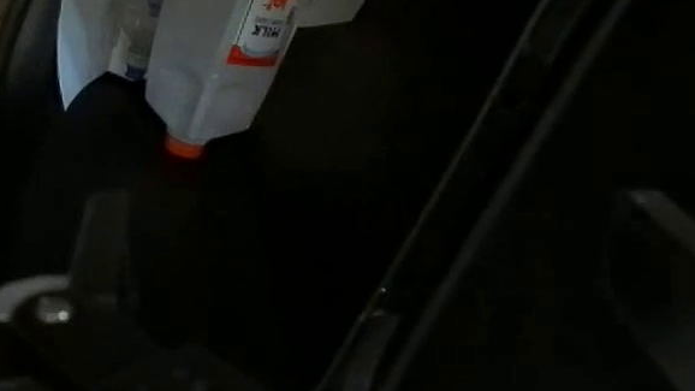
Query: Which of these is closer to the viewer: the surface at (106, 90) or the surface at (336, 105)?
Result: I'd say the surface at (336, 105).
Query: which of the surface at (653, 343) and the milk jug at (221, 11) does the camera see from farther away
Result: The milk jug at (221, 11) is more distant.
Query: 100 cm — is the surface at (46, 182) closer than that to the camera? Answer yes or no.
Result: yes
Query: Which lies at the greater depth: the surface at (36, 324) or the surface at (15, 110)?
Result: The surface at (15, 110) is further.
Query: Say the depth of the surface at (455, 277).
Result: It's 55.5 cm away.
